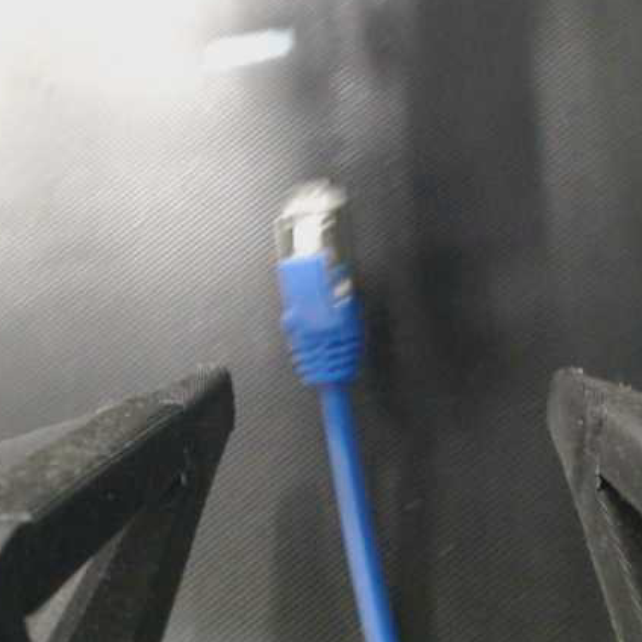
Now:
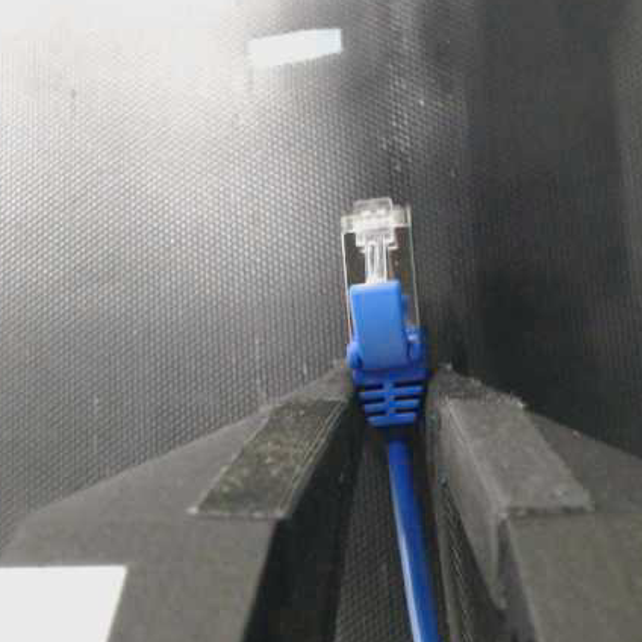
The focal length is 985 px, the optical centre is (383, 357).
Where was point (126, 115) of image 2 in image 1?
[97, 110]
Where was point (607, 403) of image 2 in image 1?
[525, 363]
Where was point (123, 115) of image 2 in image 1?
[94, 110]
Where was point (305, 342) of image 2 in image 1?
[256, 312]
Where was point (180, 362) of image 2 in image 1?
[145, 330]
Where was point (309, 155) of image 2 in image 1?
[261, 144]
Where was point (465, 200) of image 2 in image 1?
[400, 184]
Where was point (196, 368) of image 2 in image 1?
[158, 336]
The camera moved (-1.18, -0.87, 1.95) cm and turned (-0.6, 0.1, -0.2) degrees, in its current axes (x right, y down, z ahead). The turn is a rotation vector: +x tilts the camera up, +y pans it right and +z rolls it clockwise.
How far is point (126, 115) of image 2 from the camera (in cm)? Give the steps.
Same point in image 1: (97, 110)
Lens distortion: small
Corrected for the turn = (97, 110) rotated by (0.6, -0.1, 0.2) degrees = (95, 98)
Disparity in x = 95 - 126 = -31 px
Pixels from centre = 95 - 383 = -288 px
Depth = (focal length * move right - pixels from centre * move ahead) / disparity = (985 * (-1.18) - (-288) * 1.95) / (-31) = (-1162.3 - (-561.6)) / (-31) = -600.7 / (-31) = 19.4 cm
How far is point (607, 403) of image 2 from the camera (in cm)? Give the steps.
Same point in image 1: (525, 363)
Lens distortion: small
Corrected for the turn = (525, 363) rotated by (0.6, -0.1, 0.2) degrees = (523, 353)
Disparity in x = 523 - 607 = -84 px
Pixels from centre = 523 - 383 = 140 px
Depth = (focal length * move right - pixels from centre * move ahead) / disparity = (985 * (-1.18) - 140 * 1.95) / (-84) = (-1162.3 - 273) / (-84) = -1435.3 / (-84) = 17.1 cm
